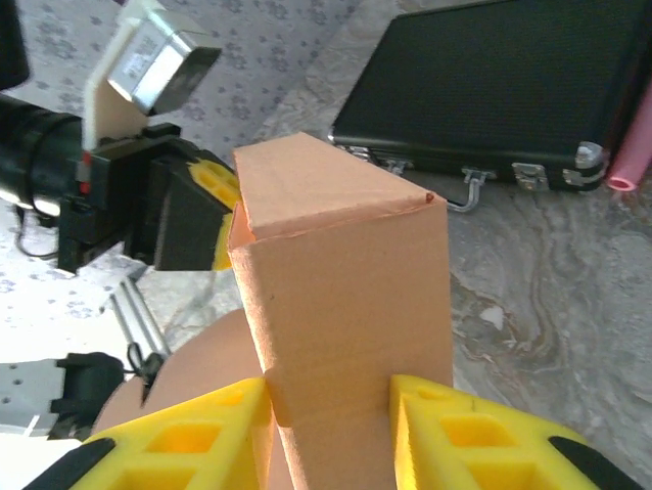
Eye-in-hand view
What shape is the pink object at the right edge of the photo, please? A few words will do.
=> A long, hollow tube
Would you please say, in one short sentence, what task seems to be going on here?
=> Two robot grippers seem to be handling a cardboard box together, perhaps to close or open its flap.
Farther one, the spot located at (x=345, y=317) or point (x=213, y=33)?
=> Point (x=213, y=33)
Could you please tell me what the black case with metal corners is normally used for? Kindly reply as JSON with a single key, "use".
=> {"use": "storing and carrying items such as tools or equipment"}
What depth does the camera see point (x=296, y=392) at in cm? A rough figure will do.
=> About 9 centimeters
How far are the spot located at (x=345, y=317) and point (x=630, y=21) from each other in cm? A rough figure will do.
=> About 42 centimeters
